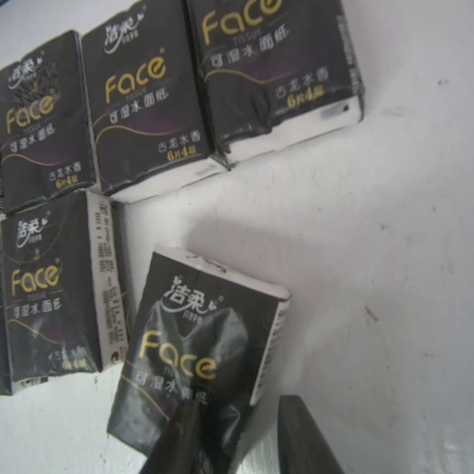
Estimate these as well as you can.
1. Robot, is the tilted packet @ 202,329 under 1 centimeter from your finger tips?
No.
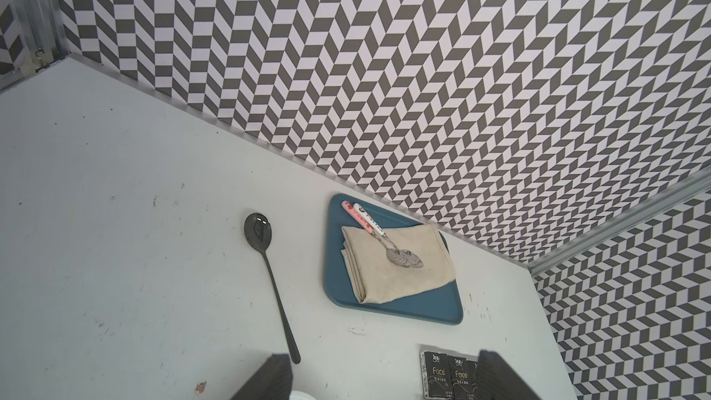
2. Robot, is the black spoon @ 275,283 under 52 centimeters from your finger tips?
Yes.
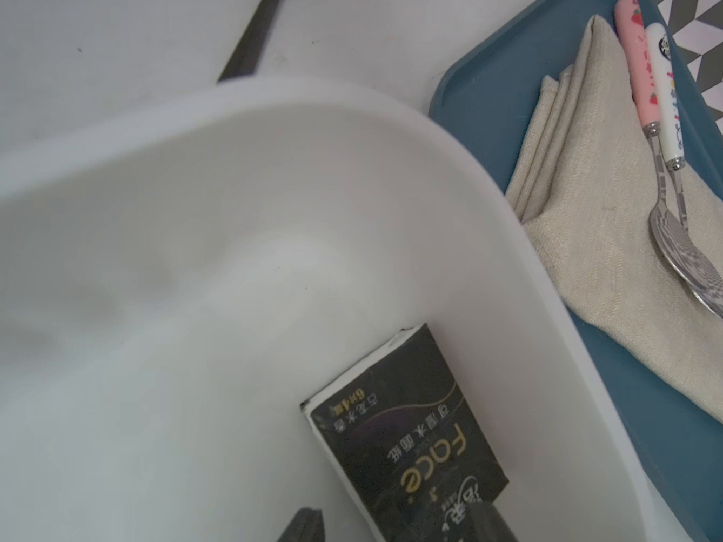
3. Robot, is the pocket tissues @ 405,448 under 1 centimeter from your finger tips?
No.
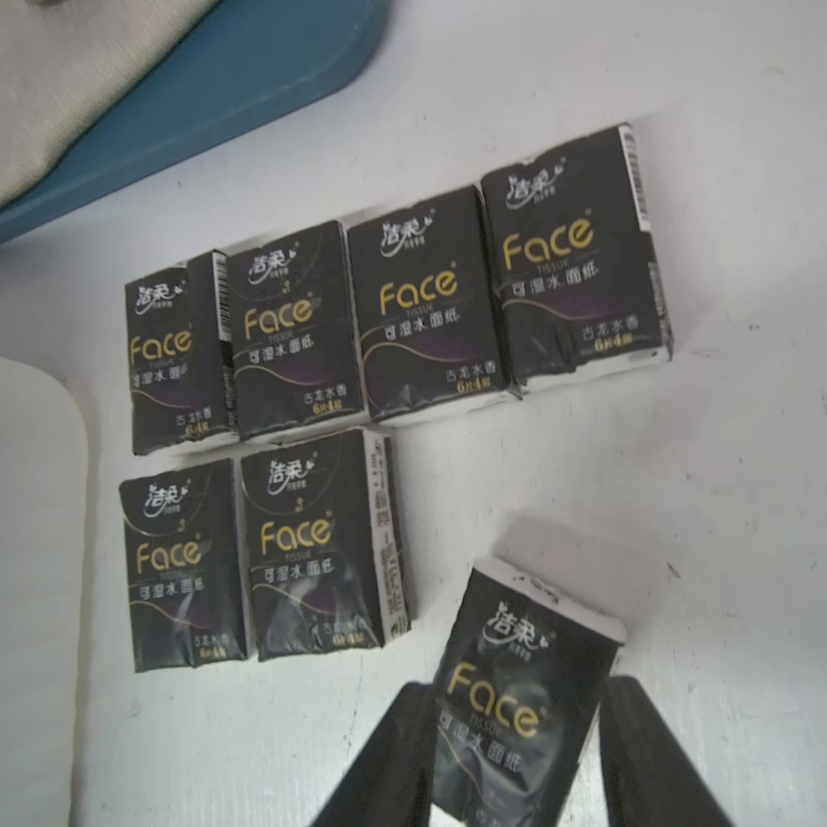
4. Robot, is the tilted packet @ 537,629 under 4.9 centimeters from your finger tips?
Yes.
